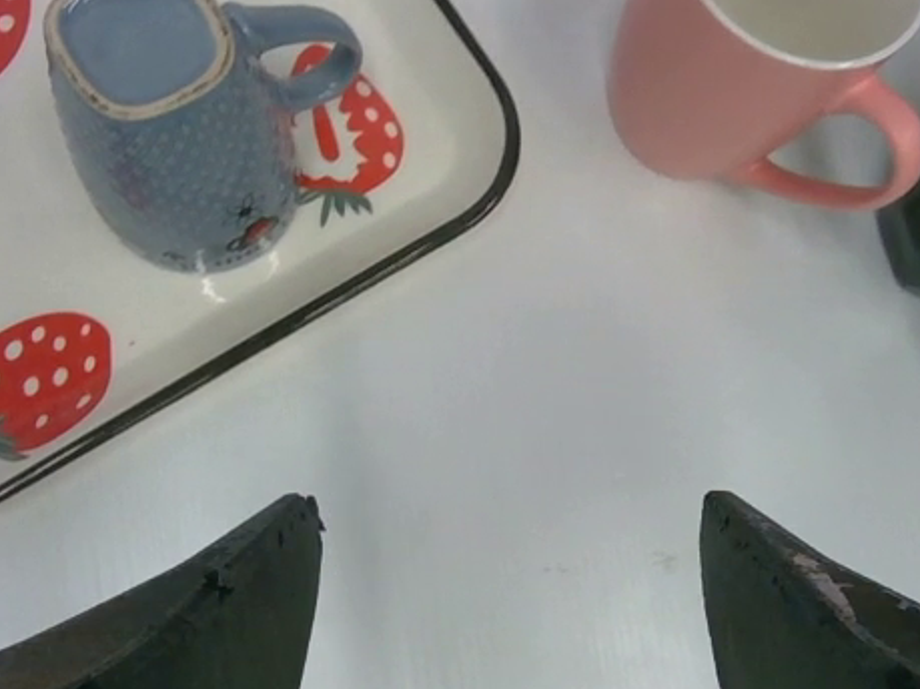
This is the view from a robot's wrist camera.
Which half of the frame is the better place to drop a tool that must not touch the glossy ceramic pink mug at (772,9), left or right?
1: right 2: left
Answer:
2
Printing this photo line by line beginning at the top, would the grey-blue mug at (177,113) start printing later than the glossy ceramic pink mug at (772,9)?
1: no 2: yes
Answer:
2
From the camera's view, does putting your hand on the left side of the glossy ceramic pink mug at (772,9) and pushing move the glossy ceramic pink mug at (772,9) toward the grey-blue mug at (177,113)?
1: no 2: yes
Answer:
1
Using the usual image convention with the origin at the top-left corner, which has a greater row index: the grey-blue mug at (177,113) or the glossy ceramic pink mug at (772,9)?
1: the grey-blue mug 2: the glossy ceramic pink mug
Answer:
1
